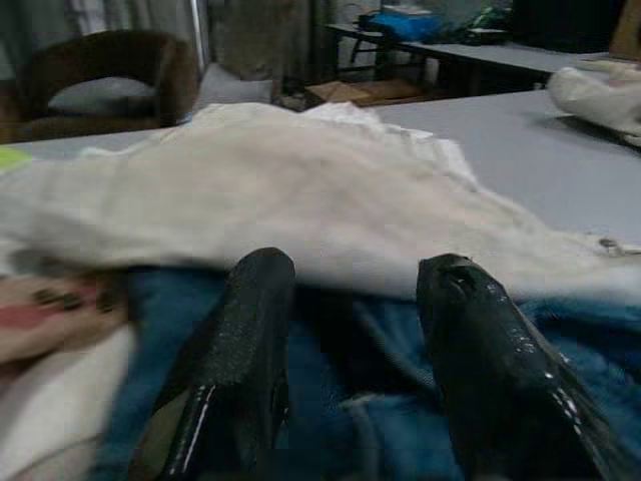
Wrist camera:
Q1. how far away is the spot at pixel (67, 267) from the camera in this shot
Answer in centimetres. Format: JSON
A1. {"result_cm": 19.2}

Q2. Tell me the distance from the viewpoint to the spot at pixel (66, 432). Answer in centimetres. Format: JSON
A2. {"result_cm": 15.3}

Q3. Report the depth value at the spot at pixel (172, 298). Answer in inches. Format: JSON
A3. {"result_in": 6.1}

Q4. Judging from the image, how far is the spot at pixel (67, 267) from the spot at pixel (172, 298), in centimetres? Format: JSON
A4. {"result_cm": 7.6}

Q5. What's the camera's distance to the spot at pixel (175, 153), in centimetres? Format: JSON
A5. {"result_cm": 20.8}

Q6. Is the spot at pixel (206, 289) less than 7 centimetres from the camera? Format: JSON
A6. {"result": false}

